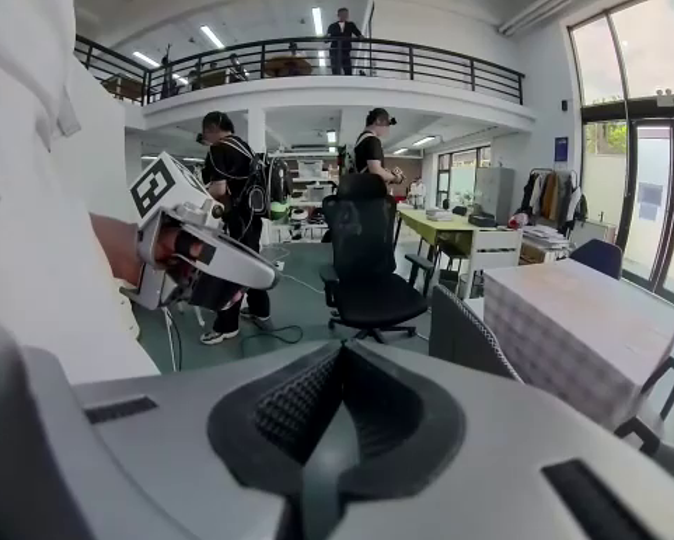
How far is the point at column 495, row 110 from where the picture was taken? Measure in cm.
Approximately 269.4 centimeters

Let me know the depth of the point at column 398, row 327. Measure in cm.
Approximately 151.5 centimeters

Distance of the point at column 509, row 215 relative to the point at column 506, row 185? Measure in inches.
Approximately 26.8 inches

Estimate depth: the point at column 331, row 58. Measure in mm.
Approximately 2664 millimeters

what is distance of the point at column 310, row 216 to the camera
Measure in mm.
Approximately 3791 millimeters

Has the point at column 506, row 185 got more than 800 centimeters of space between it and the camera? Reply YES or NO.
NO

